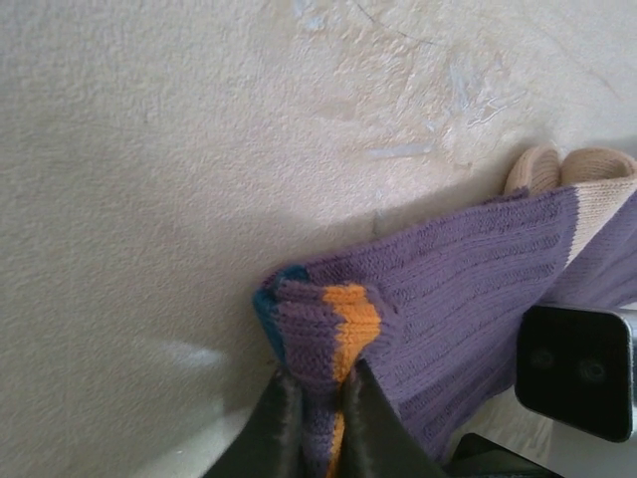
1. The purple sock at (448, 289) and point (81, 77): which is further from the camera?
purple sock at (448, 289)
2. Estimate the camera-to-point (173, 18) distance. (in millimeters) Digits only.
68
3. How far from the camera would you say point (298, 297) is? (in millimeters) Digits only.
82
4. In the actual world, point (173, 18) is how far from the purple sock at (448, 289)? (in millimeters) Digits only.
94
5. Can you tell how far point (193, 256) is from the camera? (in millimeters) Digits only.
80
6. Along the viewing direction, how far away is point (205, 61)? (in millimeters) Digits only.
72
